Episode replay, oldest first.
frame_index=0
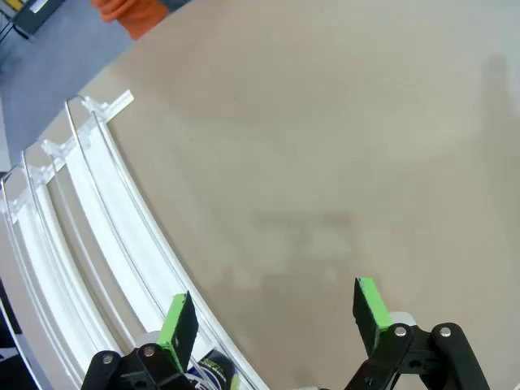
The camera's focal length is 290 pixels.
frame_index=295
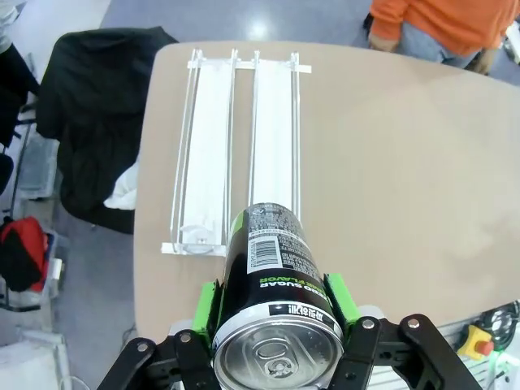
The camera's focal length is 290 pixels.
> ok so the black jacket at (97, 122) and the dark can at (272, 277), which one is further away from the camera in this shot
The black jacket.
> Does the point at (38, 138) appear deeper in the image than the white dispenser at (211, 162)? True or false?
True.
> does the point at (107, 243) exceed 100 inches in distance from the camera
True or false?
False.
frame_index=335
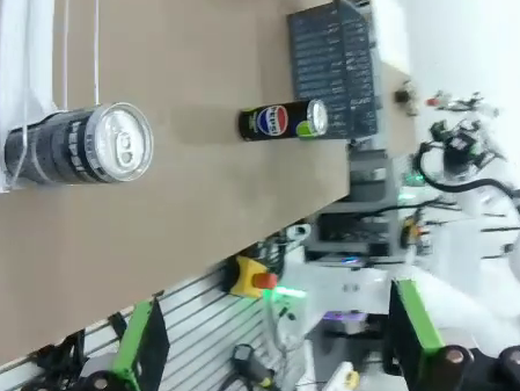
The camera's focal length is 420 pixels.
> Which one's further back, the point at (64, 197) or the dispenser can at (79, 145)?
The point at (64, 197).
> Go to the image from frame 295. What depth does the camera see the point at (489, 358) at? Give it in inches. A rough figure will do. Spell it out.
Twenty-four inches.
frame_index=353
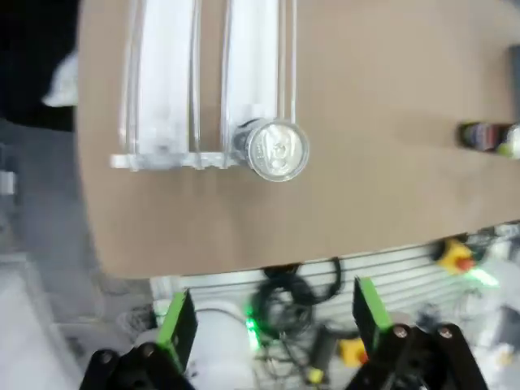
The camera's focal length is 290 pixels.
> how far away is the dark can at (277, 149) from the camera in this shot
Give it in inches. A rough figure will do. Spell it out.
Ten inches.
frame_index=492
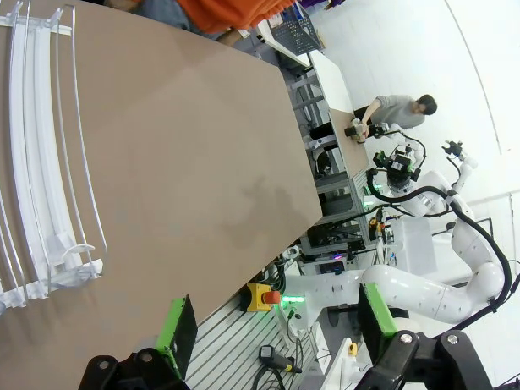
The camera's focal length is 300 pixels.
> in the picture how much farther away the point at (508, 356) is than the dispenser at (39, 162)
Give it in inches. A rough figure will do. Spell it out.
Sixty-nine inches.
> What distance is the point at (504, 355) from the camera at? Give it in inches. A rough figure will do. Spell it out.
Eighty-two inches.
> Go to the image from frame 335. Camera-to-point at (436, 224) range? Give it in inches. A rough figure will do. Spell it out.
One hundred twenty-two inches.
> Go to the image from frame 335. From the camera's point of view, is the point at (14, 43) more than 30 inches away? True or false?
False.
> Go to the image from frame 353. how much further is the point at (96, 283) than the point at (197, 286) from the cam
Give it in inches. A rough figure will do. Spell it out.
Twenty-nine inches.
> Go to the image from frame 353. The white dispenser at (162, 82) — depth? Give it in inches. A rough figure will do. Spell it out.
Thirteen inches.
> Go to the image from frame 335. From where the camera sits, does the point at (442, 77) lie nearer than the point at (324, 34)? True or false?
False.
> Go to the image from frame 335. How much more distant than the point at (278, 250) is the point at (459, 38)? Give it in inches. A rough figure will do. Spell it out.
One hundred six inches.
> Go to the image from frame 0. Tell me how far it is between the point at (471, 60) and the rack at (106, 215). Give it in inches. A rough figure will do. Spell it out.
Seventeen inches.
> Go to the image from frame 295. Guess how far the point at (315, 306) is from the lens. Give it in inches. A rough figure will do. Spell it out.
Four inches.
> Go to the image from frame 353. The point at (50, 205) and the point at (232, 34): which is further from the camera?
The point at (50, 205).
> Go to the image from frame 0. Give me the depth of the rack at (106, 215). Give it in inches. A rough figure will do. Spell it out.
Ten inches.
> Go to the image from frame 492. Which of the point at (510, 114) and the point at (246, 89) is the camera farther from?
The point at (510, 114).
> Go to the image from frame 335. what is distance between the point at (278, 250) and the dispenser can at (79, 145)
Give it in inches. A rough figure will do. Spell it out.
Thirty-three inches.
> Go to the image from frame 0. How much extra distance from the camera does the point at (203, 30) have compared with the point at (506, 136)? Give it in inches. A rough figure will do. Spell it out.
Two inches.
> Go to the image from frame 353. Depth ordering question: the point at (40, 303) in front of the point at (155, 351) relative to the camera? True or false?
False.
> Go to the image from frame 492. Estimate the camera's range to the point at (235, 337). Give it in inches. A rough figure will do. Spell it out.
Thirty inches.
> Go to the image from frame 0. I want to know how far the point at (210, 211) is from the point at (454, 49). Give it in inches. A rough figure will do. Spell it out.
Twelve inches.
